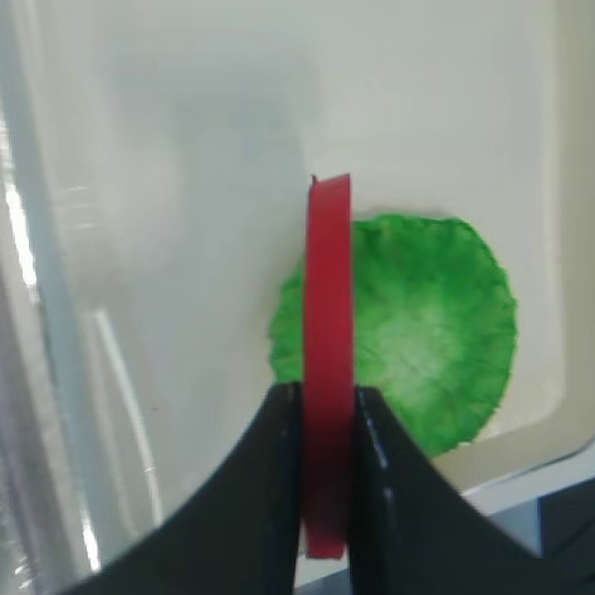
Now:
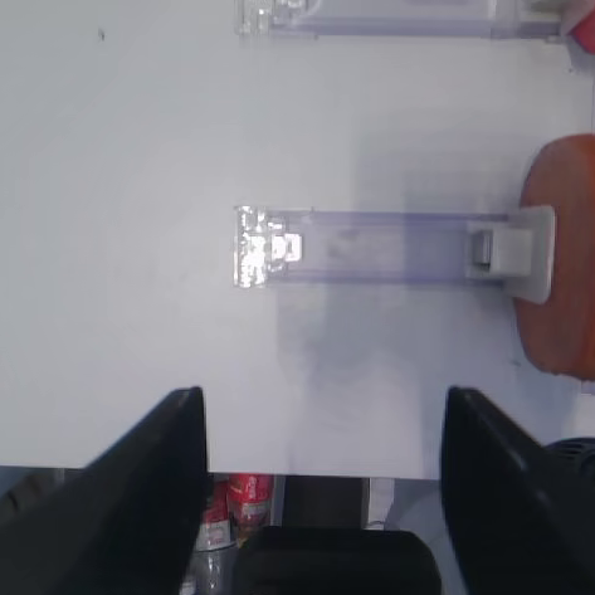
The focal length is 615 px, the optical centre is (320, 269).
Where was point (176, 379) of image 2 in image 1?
out of view
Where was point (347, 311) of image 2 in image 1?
out of view
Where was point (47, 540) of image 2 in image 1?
on the gripper
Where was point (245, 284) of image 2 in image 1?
out of view
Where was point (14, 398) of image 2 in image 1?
out of view
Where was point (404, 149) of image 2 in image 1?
out of view
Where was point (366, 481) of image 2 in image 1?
out of view
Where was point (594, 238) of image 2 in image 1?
out of view
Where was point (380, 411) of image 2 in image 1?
out of view
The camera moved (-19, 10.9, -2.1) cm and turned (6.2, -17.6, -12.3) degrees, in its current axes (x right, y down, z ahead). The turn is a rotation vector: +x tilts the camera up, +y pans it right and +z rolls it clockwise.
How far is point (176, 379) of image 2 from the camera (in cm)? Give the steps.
Match in image 1: out of view, so can't triangulate
Estimated depth ≈ 29.7 cm
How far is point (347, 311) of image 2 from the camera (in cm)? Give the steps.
Match in image 1: out of view, so can't triangulate
Estimated depth ≈ 29.3 cm
